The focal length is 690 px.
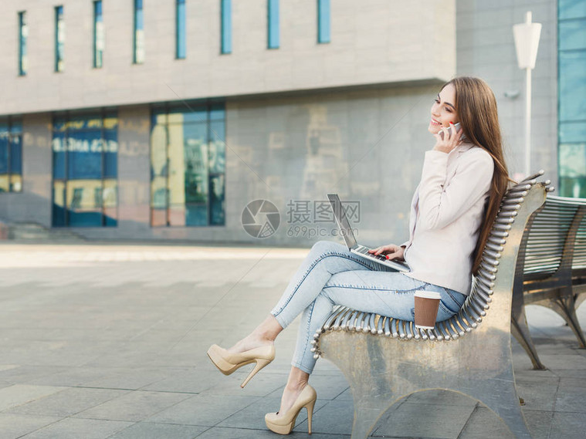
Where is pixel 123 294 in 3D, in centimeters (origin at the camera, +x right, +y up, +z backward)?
(-226, -99, -914)

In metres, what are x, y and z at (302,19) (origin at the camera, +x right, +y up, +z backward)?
(0.32, 6.97, -23.90)

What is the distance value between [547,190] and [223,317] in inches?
198

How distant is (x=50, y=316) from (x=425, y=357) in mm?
5450

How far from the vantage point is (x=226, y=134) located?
86.5 ft

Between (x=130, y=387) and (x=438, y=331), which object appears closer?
(x=438, y=331)

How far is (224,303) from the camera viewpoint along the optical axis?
27.0ft

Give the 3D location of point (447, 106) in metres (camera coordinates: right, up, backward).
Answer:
(0.68, 0.49, -2.99)

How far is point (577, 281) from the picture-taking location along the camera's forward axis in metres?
5.43

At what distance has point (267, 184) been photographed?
81.9 ft

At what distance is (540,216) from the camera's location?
4232mm

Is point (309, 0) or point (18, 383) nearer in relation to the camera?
point (18, 383)

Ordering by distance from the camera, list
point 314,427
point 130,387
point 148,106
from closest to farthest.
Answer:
point 314,427 → point 130,387 → point 148,106

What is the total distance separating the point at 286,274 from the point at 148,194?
18077 millimetres

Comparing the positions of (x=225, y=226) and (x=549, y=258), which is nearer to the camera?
(x=549, y=258)

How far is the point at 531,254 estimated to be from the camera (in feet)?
14.6

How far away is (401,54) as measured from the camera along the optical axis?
73.0 feet

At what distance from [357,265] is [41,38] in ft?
97.7

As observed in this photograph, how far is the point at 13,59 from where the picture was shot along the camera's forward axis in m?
30.3

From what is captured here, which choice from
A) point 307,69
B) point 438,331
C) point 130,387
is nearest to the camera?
point 438,331

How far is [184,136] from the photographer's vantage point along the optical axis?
91.3 feet

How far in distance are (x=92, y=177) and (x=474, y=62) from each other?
16.8 meters

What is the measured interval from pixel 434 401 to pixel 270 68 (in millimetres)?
21637
